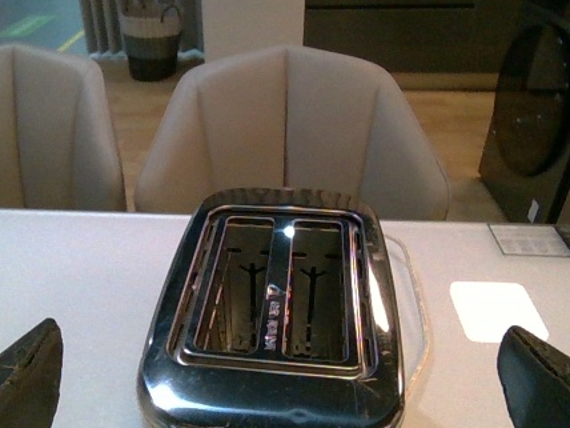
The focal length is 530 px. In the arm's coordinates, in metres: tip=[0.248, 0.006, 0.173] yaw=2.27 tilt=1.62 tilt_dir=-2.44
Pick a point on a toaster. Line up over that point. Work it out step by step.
Toaster: pixel (276, 364)
Going straight down, the gripper lands: below the image
Gap right in the image ≈ 0.011 m
Gap up in the image ≈ 0.153 m
Image right, in the arm's axes = (cos(yaw), sin(yaw)) = (cos(2.27), sin(2.27)) = (-0.644, 0.765)
Image up, in the arm's axes = (-sin(yaw), cos(yaw)) = (-0.765, -0.644)
Move = gap right × image right + gap up × image up = 0.011 × (-0.644, 0.765) + 0.153 × (-0.765, -0.644) = (-0.124, -0.090) m
New position = tip + move = (0.248, 0.006) + (-0.124, -0.090) = (0.124, -0.084) m
Length of the move = √((-0.124)² + (-0.090)²) = 0.153 m
Lined up before moving (within 0.02 m)? 0.153 ≥ 0.02, so no
